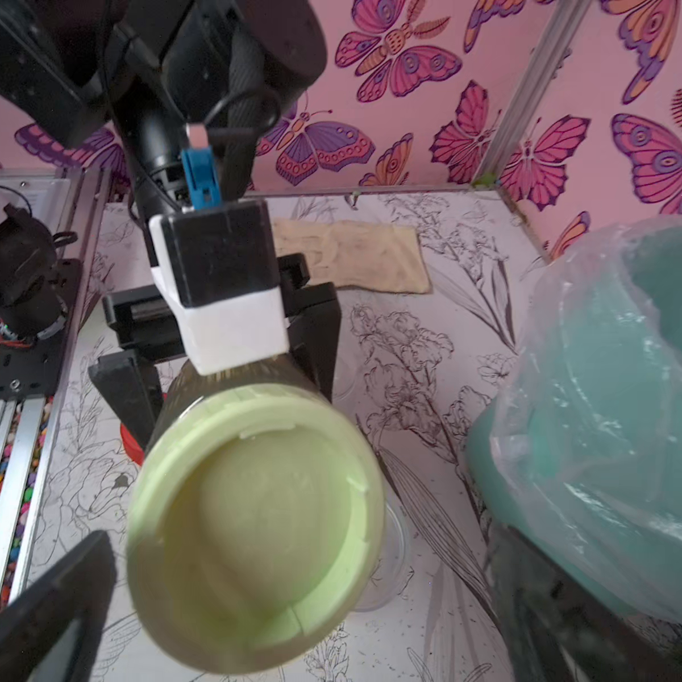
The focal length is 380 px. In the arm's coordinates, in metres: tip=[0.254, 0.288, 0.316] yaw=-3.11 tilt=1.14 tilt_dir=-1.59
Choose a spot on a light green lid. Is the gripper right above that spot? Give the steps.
Light green lid: pixel (258, 505)
Going straight down, the gripper lands at: (294, 572)
Offset right in the picture: about -0.012 m
Offset up in the picture: about 0.013 m
Picture right, in the arm's axes = (cos(yaw), sin(yaw)) = (cos(-3.11), sin(-3.11)) = (-1.000, -0.032)
Picture up, in the arm's axes = (-sin(yaw), cos(yaw)) = (0.032, -1.000)
Move = offset right * picture right + offset up * picture up = -0.012 * (-1.000, -0.032) + 0.013 * (0.032, -1.000) = (0.012, -0.013) m
Target = tip + move = (0.254, 0.288) + (0.012, -0.013) = (0.266, 0.275) m
Distance to move = sqrt(0.012^2 + (-0.013)^2) = 0.018 m
Lined up (within 0.02 m)? 0.018 < 0.02, so yes
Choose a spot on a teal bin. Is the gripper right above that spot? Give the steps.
Teal bin: pixel (664, 439)
Going straight down, the gripper lands at: (294, 572)
Offset right in the picture: about 0.192 m
Offset up in the picture: about 0.064 m
Picture right, in the arm's axes = (cos(yaw), sin(yaw)) = (cos(-3.11), sin(-3.11)) = (-1.000, -0.032)
Picture up, in the arm's axes = (-sin(yaw), cos(yaw)) = (0.032, -1.000)
Move = offset right * picture right + offset up * picture up = 0.192 * (-1.000, -0.032) + 0.064 * (0.032, -1.000) = (-0.190, -0.070) m
Target = tip + move = (0.254, 0.288) + (-0.190, -0.070) = (0.064, 0.218) m
Distance to move = sqrt((-0.190)^2 + (-0.070)^2) = 0.202 m
Lined up (within 0.02 m)? 0.202 >= 0.02, so no
